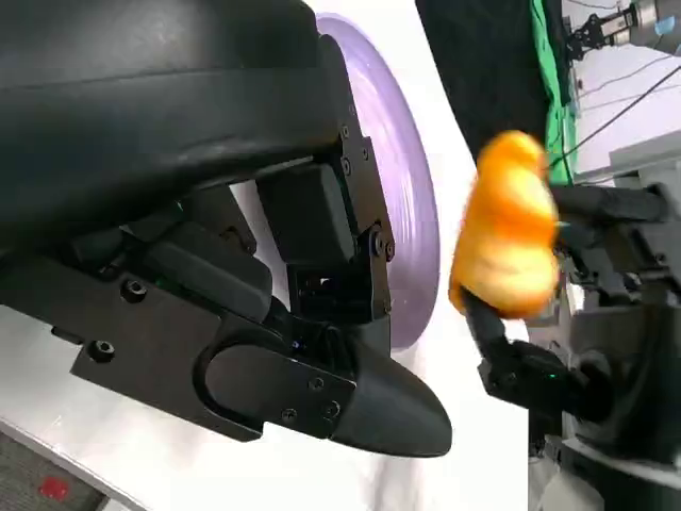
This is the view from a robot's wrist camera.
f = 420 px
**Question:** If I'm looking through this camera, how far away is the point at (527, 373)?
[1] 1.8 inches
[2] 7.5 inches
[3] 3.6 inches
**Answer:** 2

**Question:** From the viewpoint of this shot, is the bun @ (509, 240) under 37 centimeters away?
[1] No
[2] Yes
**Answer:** 2

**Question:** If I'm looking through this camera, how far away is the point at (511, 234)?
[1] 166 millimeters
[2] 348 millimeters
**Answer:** 1

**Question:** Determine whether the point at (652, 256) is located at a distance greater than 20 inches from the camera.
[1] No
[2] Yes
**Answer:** 1

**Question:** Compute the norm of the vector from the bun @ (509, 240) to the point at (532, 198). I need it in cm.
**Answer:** 1.9 centimeters

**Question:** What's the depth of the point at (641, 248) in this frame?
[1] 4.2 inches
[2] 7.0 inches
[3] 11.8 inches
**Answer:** 2

